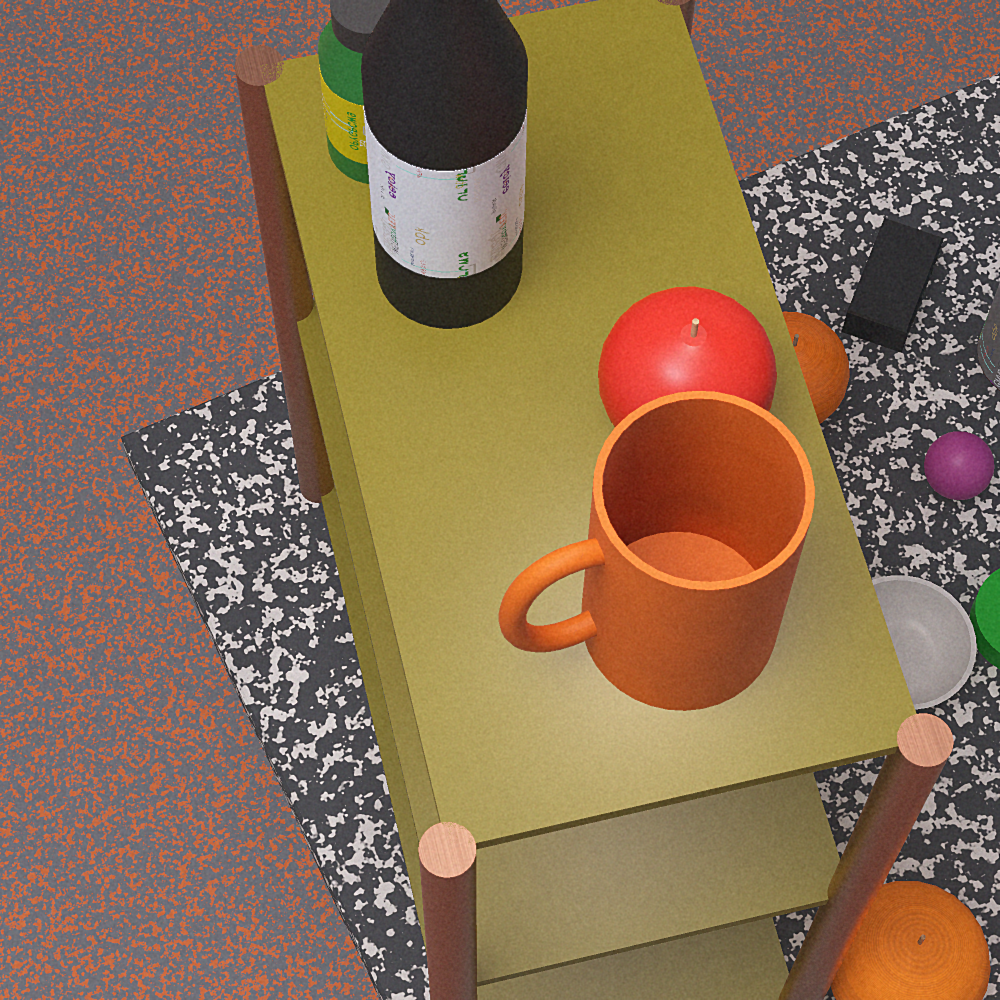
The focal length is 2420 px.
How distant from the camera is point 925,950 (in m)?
1.211

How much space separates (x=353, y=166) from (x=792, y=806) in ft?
1.163

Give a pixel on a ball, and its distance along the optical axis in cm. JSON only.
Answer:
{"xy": [959, 465], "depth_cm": 137.3}

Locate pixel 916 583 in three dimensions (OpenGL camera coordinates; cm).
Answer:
(23.3, -4.7, -135.7)

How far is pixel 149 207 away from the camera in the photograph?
8.151 ft

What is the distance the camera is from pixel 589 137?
1.020 m

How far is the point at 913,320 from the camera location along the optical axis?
1.448 meters

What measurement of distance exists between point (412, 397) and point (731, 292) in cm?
13.8

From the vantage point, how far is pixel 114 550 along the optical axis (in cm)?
231.7

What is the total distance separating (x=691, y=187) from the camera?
1.010 meters

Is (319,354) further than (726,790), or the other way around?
(319,354)

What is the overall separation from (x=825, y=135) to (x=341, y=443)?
1.452 metres

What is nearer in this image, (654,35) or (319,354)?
(654,35)

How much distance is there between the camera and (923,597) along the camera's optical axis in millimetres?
1361

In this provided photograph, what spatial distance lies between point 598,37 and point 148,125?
5.094 ft

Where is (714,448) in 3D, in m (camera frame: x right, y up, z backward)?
(0.077, 0.019, -0.870)

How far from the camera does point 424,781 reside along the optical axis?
110.9 cm

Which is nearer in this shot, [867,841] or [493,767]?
[493,767]
